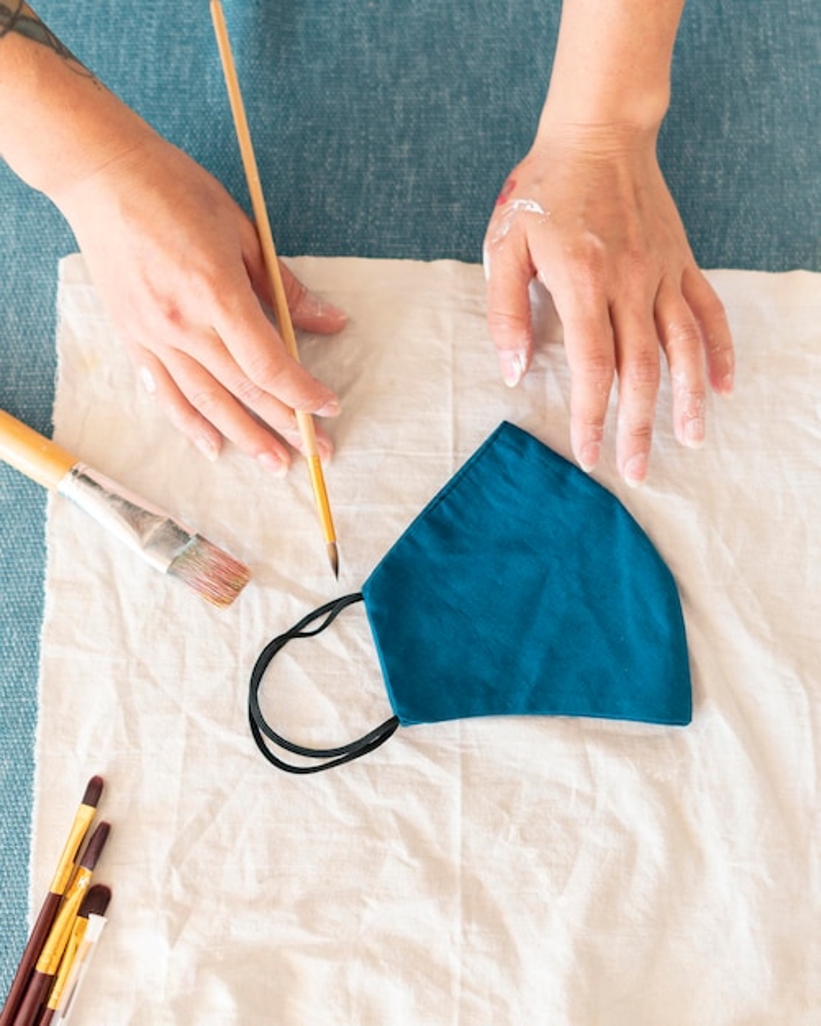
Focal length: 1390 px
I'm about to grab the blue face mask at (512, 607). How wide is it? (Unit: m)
approximately 0.127 meters

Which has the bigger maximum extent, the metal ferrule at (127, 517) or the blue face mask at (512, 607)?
the blue face mask

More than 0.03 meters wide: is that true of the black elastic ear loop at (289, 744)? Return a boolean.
true

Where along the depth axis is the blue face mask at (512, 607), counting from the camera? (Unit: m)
approximately 0.656 meters

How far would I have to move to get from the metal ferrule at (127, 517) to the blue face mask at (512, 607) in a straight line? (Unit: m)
approximately 0.186 meters

